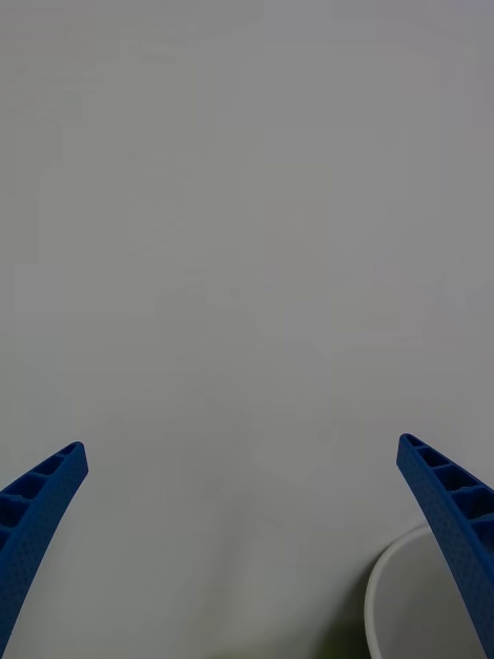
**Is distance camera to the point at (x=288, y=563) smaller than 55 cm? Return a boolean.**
True

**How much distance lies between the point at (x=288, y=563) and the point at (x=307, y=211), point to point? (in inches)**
9.1 in

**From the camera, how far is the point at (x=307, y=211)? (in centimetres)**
25.4 cm

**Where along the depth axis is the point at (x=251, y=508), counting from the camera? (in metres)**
0.248 m

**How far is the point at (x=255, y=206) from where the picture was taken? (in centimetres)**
24.0 cm

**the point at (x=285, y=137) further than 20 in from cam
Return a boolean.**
False

